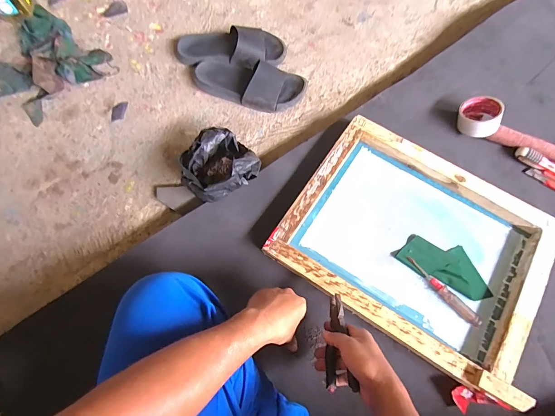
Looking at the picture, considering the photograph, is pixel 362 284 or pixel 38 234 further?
pixel 38 234

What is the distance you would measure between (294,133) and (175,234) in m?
0.37

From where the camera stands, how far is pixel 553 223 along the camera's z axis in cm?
62.3

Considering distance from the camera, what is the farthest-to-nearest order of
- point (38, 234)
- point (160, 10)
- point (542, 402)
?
1. point (160, 10)
2. point (38, 234)
3. point (542, 402)

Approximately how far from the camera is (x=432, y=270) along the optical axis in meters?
0.63

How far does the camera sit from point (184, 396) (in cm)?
38.0

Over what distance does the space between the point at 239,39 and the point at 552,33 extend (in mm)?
794

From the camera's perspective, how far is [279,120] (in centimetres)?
80.1

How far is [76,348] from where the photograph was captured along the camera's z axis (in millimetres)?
599

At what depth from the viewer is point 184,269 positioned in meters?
0.62

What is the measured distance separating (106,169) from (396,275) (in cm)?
67.5

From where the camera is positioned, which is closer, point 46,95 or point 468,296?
point 468,296

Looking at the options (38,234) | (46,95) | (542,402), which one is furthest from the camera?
(46,95)

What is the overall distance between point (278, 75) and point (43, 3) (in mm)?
704

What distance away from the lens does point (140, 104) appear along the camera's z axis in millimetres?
807

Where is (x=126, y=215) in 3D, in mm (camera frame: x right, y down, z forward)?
(-331, 15, 714)

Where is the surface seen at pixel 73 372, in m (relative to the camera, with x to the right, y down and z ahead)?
(-0.368, 0.296, 0.588)

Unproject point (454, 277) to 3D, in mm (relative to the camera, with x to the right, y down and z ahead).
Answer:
(338, 133, 623)

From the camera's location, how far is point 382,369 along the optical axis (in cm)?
43.5

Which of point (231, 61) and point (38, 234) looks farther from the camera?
point (231, 61)

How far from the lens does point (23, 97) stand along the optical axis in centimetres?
79.5

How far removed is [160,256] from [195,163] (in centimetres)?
20.3

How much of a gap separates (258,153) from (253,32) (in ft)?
1.03
